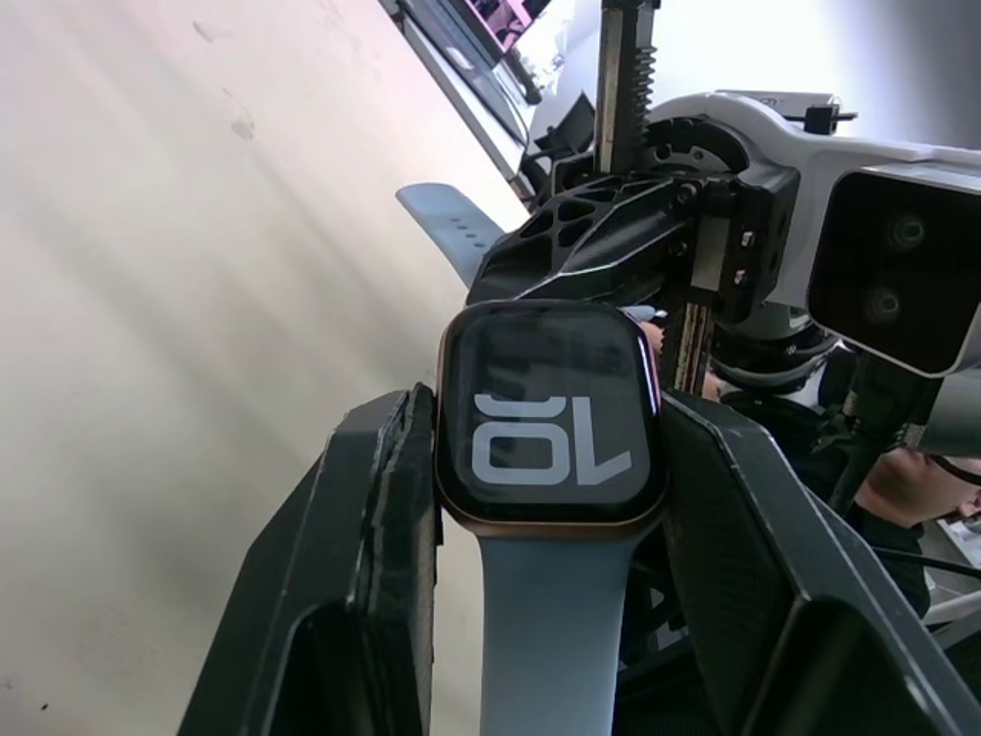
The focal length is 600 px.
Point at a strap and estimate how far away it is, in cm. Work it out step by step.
Pixel: (554, 594)
Edges: (485, 637), (618, 637)
Apparent size = 618 − 485 = 133 px
Physical size ≈ 2.0 cm
Depth = focal length × physical size / apparent size = 600 × 2.0 / 133 = 9.0 cm
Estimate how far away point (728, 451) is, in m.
0.073
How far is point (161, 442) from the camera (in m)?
0.138
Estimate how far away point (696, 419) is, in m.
0.083
